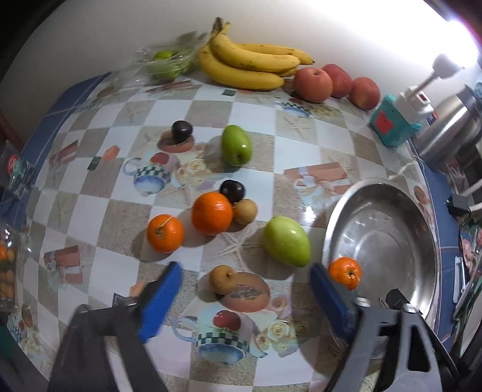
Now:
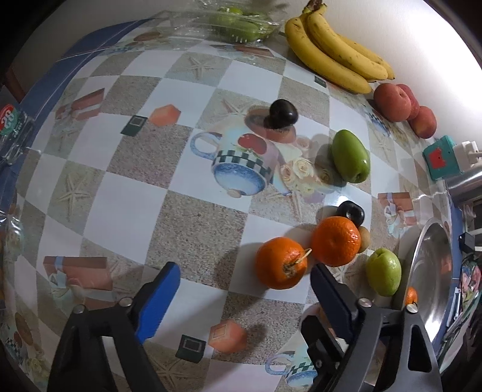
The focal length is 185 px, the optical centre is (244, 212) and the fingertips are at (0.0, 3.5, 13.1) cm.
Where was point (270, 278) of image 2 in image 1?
[154, 243]
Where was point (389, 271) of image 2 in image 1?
[277, 236]
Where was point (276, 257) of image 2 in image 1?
[152, 225]
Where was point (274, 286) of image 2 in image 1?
[161, 251]
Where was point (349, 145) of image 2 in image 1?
[226, 136]
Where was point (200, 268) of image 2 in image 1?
[124, 244]
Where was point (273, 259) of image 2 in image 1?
[151, 227]
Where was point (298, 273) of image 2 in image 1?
[167, 235]
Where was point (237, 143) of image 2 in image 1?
[149, 161]
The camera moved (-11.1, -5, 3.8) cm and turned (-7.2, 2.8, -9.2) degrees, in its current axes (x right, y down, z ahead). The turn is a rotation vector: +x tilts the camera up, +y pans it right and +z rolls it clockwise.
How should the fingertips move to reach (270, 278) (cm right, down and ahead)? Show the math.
Same point in image 1: (154, 243)
Lens distortion: too large to triangulate
Depth ≈ 11.3 cm
Right of the camera ≈ 1.7 cm
Down from the camera ≈ 4.2 cm
Offset = (right, down, depth) - fingertips = (1.7, 4.2, 11.3) - (0.0, 3.5, 13.1) = (1.7, 0.7, -1.8) cm
Would the fingertips close on that exact spot? yes
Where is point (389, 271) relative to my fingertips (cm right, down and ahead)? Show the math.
Same point in image 1: (277, 236)
Lens distortion: too large to triangulate
Depth ≈ 12.3 cm
Right of the camera ≈ 13.1 cm
Down from the camera ≈ 5.3 cm
Offset = (right, down, depth) - fingertips = (13.1, 5.3, 12.3) - (0.0, 3.5, 13.1) = (13.1, 1.8, -0.8) cm
Would the fingertips close on that exact spot? no
